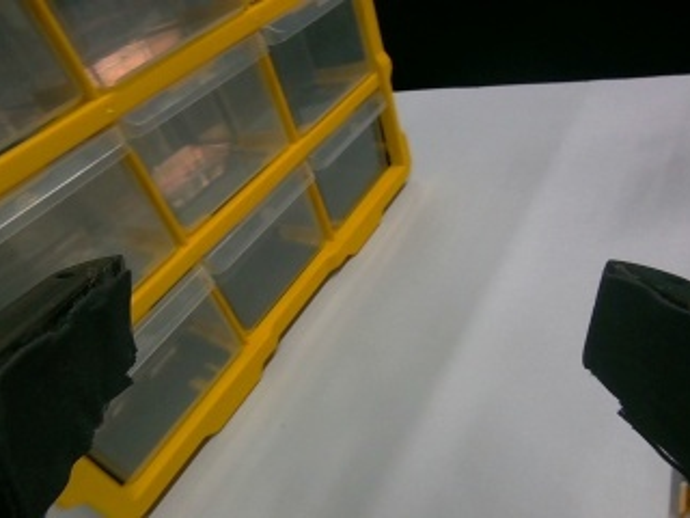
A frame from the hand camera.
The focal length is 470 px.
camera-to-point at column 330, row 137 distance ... 37.6 cm.
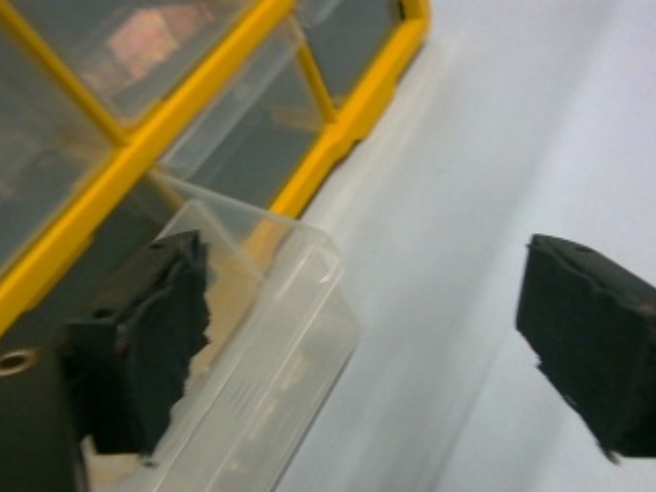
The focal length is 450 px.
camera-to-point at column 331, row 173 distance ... 31.7 cm.
